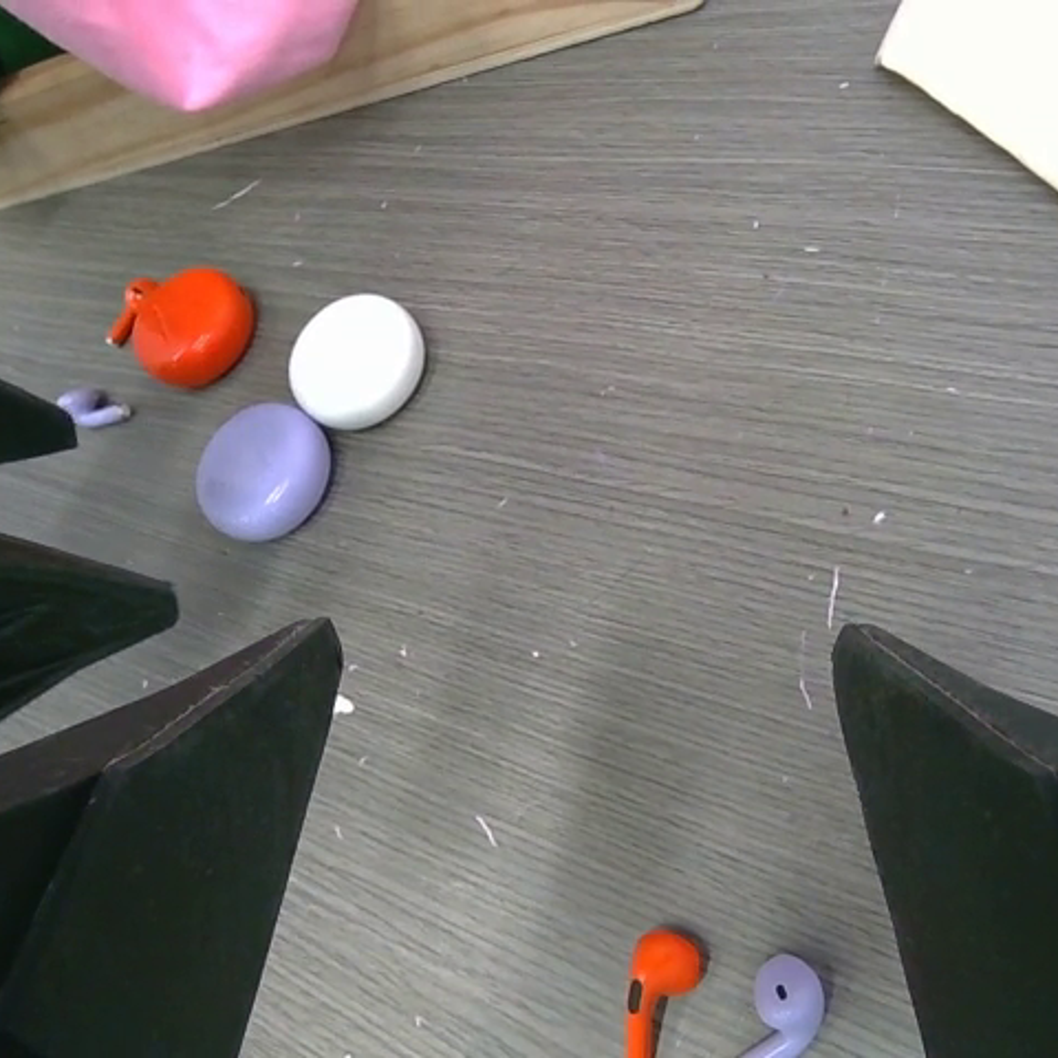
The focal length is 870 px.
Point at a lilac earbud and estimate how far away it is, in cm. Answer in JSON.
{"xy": [790, 997], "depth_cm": 19.0}
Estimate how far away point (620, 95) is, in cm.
31.5
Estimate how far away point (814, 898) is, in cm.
20.5
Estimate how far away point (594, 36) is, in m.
0.33
